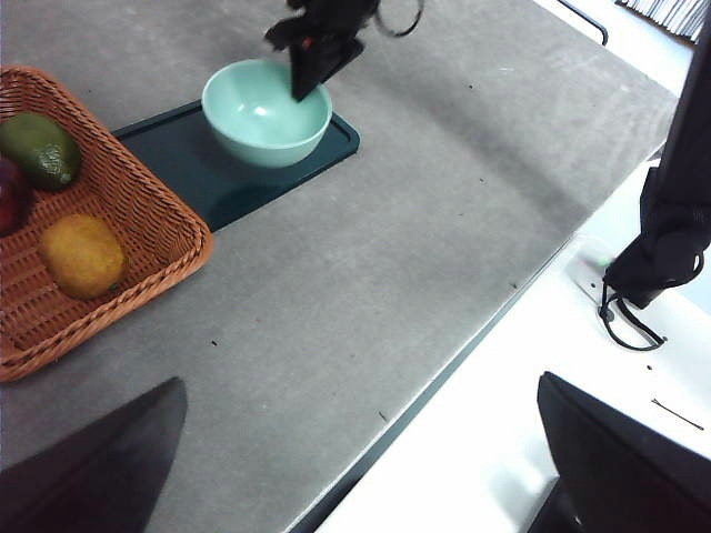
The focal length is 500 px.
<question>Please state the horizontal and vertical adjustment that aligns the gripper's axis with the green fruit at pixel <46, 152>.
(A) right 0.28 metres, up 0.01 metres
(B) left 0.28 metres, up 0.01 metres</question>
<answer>B</answer>
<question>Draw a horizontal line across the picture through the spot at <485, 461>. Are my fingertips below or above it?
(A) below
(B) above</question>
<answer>B</answer>
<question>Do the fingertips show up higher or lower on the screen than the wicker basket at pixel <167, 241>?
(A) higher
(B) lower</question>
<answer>B</answer>
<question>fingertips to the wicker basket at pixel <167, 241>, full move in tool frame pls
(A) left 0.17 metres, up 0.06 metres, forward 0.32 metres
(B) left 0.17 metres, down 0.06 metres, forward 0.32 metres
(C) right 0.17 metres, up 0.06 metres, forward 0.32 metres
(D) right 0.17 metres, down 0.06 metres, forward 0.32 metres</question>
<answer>B</answer>
